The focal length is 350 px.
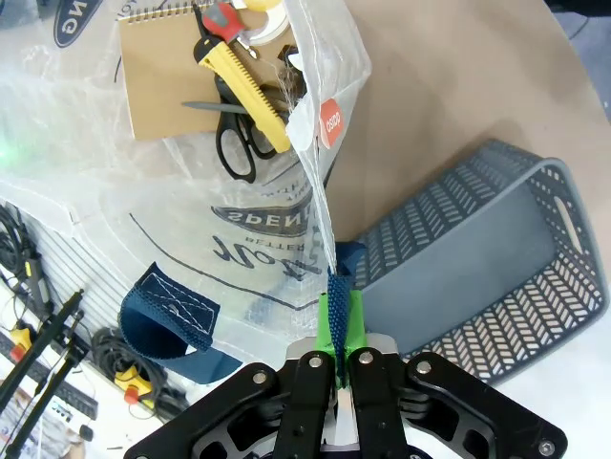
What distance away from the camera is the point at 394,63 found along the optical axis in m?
0.327

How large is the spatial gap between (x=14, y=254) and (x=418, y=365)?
977mm

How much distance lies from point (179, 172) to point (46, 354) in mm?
833

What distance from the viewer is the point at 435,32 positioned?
0.306 metres

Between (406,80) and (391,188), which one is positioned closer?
(406,80)

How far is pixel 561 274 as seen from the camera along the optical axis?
0.376m

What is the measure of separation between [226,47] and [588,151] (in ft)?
1.476

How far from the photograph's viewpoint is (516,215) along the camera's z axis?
1.279ft

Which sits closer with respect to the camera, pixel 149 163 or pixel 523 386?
pixel 149 163

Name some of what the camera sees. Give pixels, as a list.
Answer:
- navy strap (336, 301)

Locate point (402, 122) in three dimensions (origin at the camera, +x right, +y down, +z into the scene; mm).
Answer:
(105, -123, 356)

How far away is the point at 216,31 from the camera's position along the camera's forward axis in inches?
11.13

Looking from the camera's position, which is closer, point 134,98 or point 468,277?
point 134,98

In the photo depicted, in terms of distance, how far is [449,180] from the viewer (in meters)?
0.347

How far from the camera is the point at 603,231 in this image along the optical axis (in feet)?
1.259

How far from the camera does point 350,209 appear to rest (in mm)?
409

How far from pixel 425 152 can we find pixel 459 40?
13.4 cm

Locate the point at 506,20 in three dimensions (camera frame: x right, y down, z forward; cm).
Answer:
(22.1, -23.7, 28.5)
